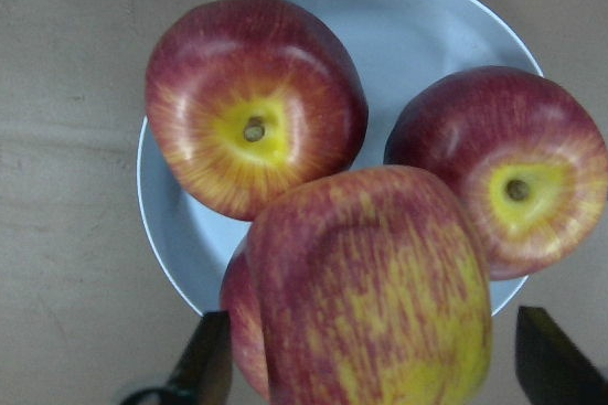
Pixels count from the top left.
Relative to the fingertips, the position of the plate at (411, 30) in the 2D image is higher.
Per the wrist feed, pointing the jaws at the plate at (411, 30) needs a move up.
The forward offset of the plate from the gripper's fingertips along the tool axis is 0.07 m.
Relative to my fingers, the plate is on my right.
